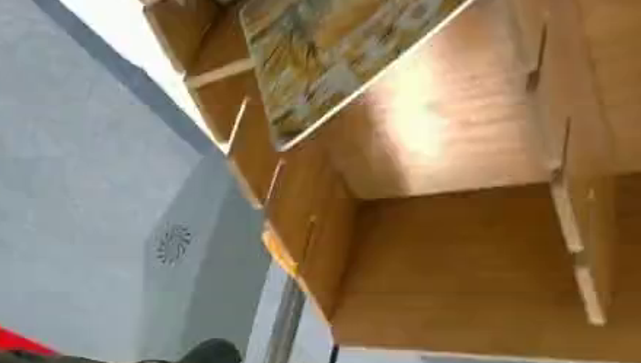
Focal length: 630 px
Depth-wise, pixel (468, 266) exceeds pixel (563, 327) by three centimetres.
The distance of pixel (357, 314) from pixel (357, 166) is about six centimetres.
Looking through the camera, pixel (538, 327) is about twenty centimetres away.
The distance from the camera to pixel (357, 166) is twenty-five centimetres.
